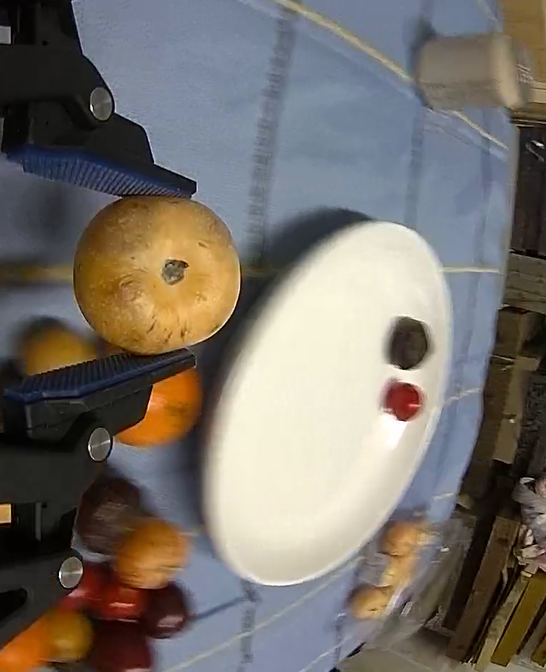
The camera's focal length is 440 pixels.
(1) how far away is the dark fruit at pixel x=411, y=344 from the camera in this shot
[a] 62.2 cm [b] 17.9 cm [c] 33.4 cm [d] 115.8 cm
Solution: [c]
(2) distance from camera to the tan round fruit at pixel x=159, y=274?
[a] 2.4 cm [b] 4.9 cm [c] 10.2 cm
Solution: [c]
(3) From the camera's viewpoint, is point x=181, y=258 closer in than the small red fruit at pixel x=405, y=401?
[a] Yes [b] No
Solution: [a]
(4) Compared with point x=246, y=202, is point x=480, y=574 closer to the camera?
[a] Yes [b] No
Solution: [b]
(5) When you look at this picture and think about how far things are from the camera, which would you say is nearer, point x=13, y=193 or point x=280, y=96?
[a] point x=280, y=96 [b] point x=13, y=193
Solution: [b]
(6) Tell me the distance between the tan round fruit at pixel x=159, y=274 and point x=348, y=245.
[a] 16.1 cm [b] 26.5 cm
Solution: [a]
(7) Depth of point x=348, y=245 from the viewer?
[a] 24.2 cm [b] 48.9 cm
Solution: [a]
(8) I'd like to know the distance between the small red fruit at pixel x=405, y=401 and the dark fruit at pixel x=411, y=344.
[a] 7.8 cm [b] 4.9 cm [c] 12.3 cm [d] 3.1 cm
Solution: [b]
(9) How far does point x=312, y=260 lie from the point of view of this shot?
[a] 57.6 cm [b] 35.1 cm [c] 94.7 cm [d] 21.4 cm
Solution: [d]
